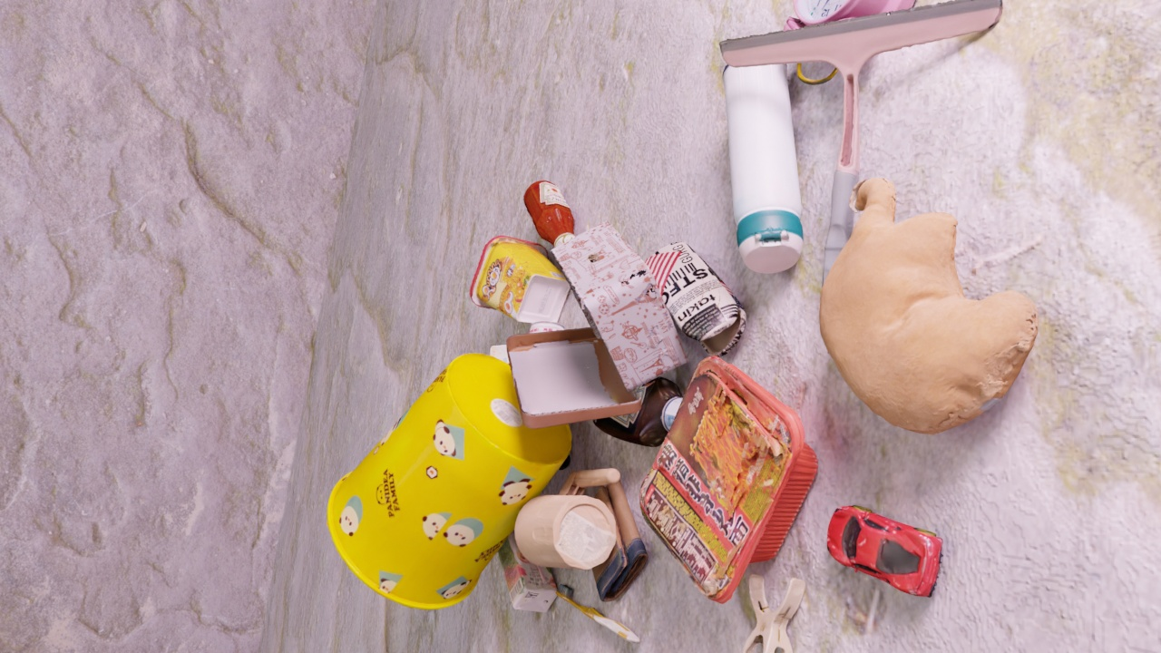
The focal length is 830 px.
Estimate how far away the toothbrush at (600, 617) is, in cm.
97.6
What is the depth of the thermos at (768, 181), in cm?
82.9
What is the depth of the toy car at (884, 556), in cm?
64.3
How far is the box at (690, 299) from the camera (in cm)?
89.9
